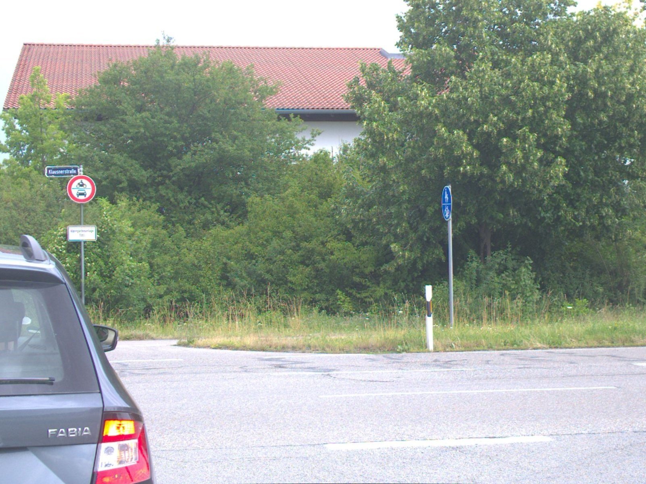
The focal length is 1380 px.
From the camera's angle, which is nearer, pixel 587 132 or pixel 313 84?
pixel 587 132

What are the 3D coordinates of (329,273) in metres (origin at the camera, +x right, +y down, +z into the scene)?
(0.15, 0.72, 32.18)

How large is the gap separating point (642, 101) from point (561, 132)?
94.1 inches

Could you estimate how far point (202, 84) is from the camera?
3565 cm

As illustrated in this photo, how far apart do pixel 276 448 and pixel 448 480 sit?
6.10ft

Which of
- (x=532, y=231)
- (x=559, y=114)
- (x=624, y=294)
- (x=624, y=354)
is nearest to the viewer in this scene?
(x=624, y=354)

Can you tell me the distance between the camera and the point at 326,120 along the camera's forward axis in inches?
1835

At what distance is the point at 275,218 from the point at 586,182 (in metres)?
7.81

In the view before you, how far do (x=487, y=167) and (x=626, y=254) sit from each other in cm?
791

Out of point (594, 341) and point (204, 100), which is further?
point (204, 100)

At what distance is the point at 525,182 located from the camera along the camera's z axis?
28.5 metres

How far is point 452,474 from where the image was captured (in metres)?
8.67

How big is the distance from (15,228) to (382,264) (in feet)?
30.1

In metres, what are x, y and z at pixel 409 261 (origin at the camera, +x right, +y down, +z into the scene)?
(1.88, 0.43, 30.13)

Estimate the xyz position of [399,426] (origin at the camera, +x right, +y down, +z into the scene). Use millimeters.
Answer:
(609, 1474, 11078)

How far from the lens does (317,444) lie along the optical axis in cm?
1011

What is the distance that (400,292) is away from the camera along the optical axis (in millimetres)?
30763

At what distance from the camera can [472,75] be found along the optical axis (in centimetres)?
3059

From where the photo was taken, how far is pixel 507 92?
2855 centimetres

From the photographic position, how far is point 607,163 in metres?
30.0

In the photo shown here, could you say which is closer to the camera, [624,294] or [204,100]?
[624,294]

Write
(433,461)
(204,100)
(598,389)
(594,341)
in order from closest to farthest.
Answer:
(433,461) < (598,389) < (594,341) < (204,100)

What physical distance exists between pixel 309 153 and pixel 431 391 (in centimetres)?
2404
